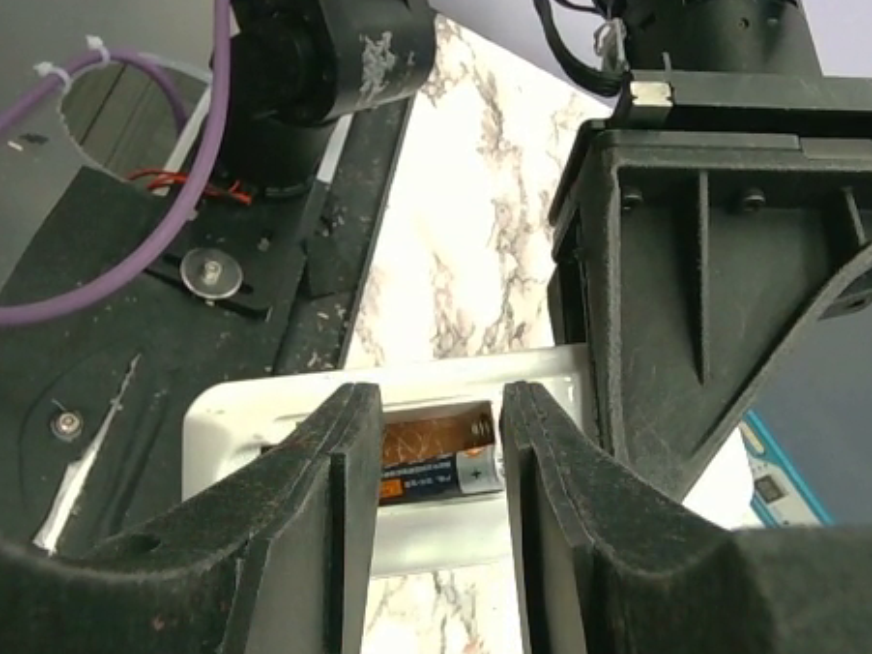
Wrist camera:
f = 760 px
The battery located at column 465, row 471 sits 2.8 cm from the gripper's fingertips.
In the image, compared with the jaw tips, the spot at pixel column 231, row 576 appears lower.
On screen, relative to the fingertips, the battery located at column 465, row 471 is lower.
